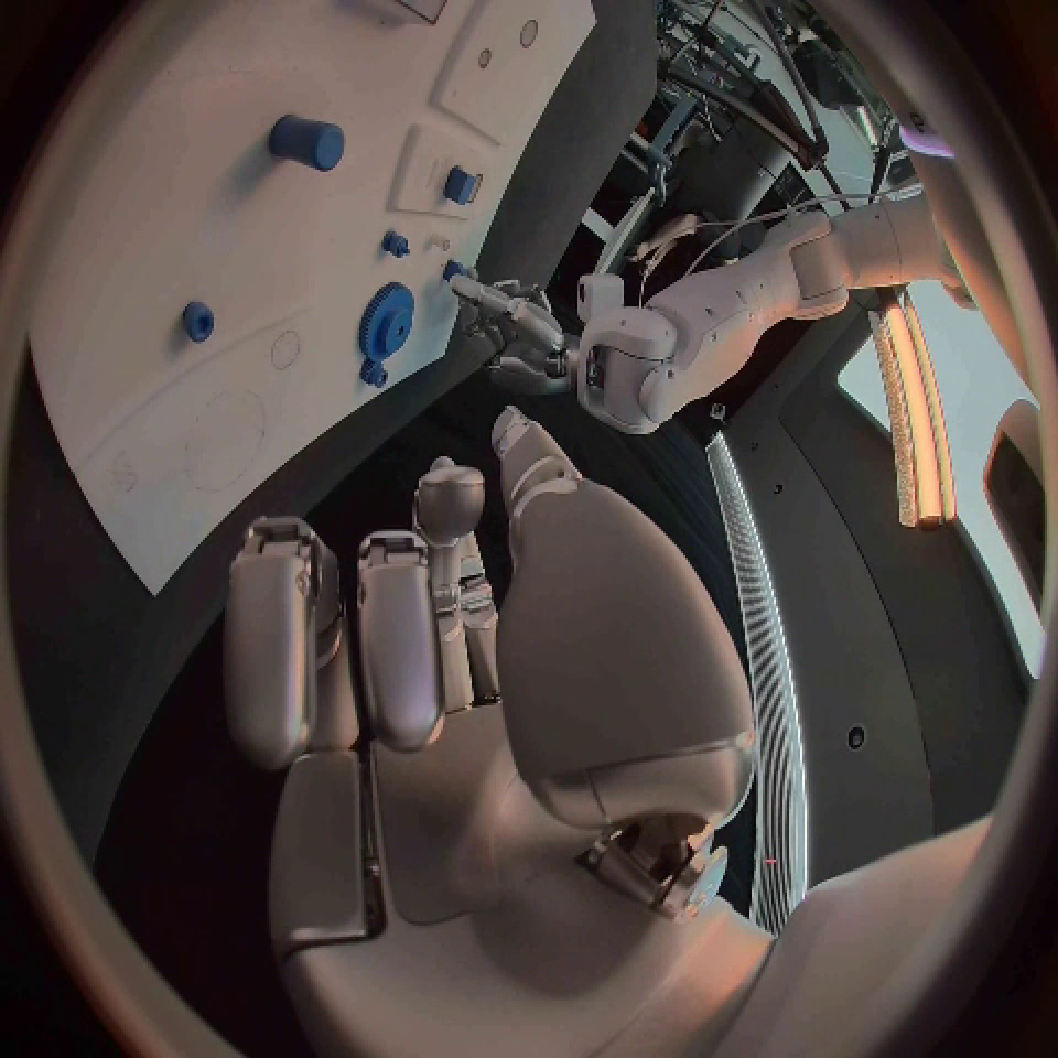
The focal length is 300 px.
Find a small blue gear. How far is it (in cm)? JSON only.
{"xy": [386, 318], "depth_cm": 20.9}
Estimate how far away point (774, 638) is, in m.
1.25
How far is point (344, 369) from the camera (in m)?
0.22
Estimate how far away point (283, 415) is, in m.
0.17
